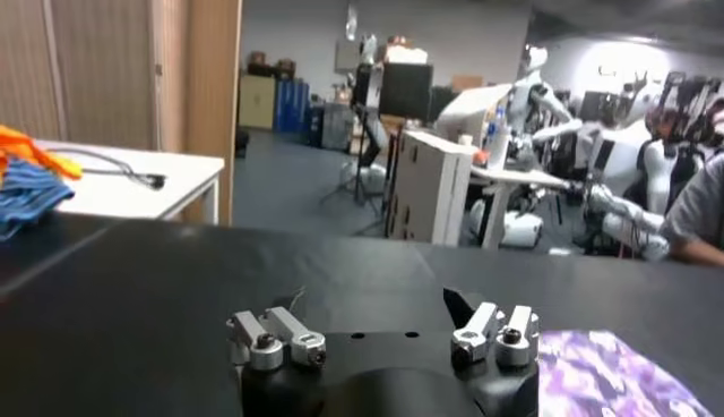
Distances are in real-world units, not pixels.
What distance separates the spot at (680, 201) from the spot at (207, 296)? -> Taking depth into account, the spot at (680, 201) and the spot at (207, 296) are 141.8 centimetres apart.
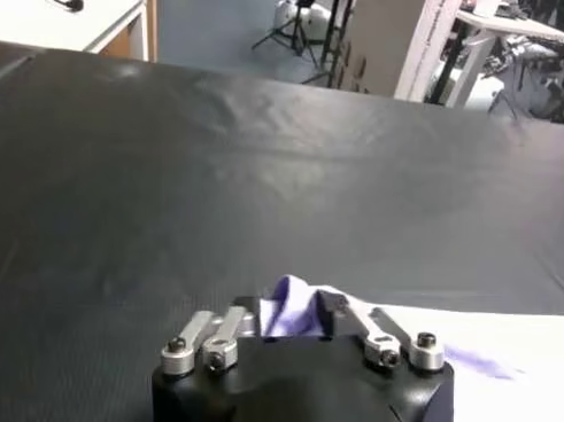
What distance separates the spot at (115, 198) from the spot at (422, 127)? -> Taking depth into account, the spot at (115, 198) and the spot at (422, 127) are 38.5 centimetres apart.
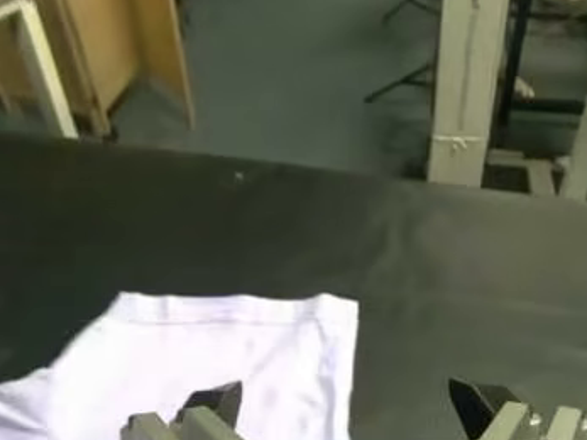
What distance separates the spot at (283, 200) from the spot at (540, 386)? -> Taking depth into account, the spot at (283, 200) and the spot at (540, 386) are 22.8 centimetres apart.
